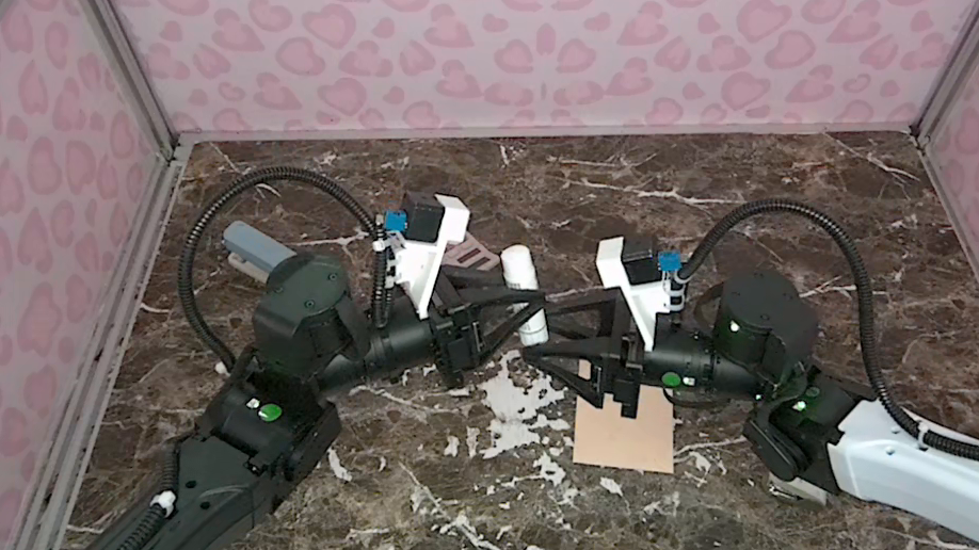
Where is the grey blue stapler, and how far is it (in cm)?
(254, 253), 103.0 cm
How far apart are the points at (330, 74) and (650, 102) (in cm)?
48.7
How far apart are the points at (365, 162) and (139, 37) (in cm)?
36.1
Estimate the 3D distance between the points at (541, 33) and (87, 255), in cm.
69.0
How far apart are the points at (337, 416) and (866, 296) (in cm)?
38.6
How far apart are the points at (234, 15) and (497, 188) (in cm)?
44.0
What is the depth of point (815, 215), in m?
0.53
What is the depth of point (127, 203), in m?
1.18
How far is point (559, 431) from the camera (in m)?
0.93
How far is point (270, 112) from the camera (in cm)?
124.3
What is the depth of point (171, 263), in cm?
109.0
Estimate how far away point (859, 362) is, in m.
0.98
